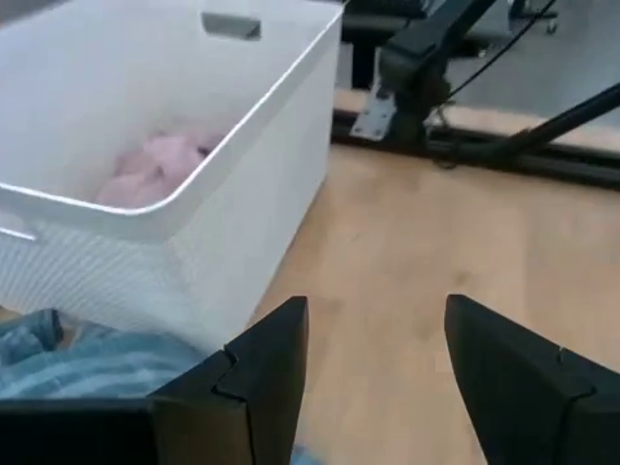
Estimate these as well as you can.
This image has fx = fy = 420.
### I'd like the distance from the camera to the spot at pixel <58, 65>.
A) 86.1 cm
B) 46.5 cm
B) 46.5 cm

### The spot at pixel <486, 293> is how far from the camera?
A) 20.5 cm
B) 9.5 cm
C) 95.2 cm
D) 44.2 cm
D) 44.2 cm

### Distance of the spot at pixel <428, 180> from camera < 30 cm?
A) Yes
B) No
B) No

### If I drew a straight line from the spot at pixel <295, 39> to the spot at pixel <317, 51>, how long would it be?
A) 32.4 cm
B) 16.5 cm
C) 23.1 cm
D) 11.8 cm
D) 11.8 cm

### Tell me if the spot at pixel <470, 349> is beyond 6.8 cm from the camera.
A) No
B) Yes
B) Yes

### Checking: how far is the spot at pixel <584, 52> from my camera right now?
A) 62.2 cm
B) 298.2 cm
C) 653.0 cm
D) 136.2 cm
B) 298.2 cm

